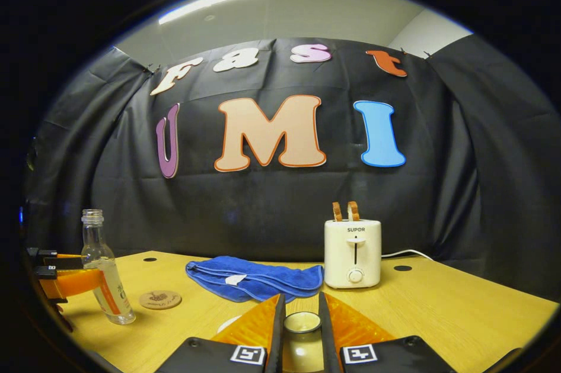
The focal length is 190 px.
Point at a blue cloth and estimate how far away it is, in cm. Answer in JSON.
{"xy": [256, 279], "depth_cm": 39.0}
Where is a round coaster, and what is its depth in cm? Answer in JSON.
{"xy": [160, 299], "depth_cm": 24.7}
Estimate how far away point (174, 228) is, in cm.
61.4
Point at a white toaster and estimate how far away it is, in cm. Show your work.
Position in the image: (353, 253)
Edge pixels: (324, 253), (381, 253)
Apparent size = 381 - 324 = 57 px
Real size ~ 13.0 cm
Depth = focal length * real size / apparent size = 190 * 13.0 / 57 = 43.3 cm
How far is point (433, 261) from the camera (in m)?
0.539
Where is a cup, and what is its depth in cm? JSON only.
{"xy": [302, 343], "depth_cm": 8.8}
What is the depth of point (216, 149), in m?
0.569
